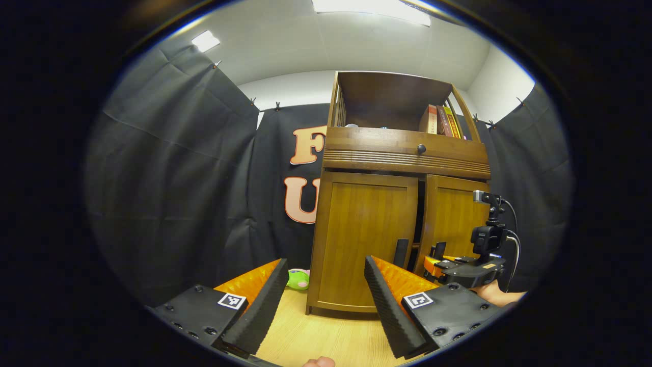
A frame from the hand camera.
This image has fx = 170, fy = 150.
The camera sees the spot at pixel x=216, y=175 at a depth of 76.7 centimetres.
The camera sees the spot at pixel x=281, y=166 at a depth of 111.2 centimetres.
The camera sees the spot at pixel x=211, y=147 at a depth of 71.4 centimetres.
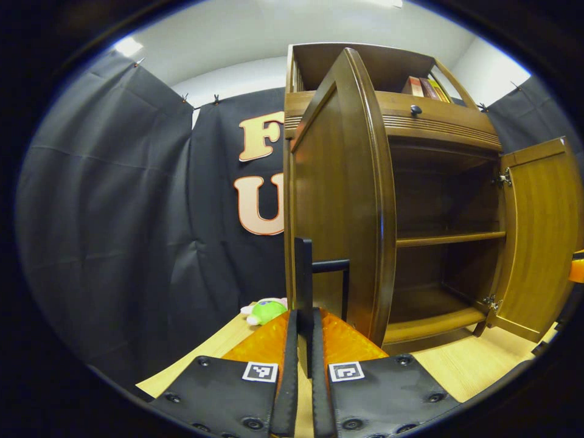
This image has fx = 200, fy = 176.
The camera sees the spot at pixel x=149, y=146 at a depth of 65.9 centimetres.
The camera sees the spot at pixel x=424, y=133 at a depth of 30.9 centimetres.
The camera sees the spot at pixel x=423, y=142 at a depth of 31.9 centimetres.
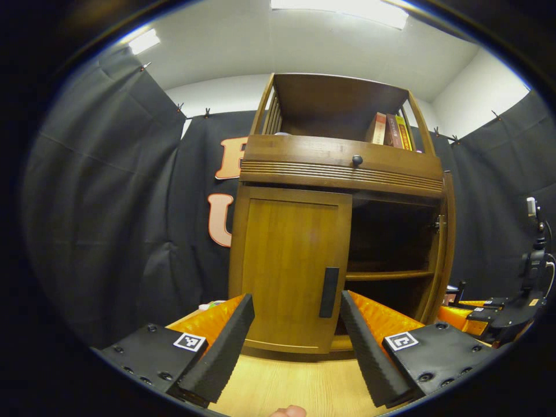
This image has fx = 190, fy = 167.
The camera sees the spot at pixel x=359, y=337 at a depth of 7.6 centimetres.
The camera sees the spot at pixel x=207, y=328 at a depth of 8.6 centimetres.
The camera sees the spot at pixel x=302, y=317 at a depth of 38.8 centimetres.
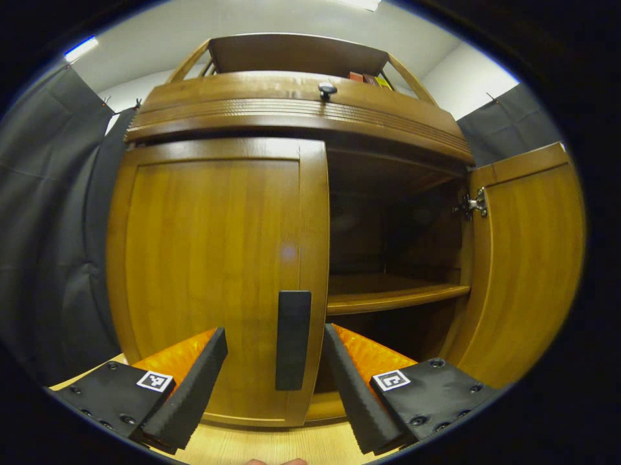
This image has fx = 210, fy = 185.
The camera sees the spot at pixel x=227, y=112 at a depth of 21.1 centimetres.
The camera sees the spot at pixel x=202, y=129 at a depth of 20.5 centimetres.
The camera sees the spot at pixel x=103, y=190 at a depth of 56.7 centimetres.
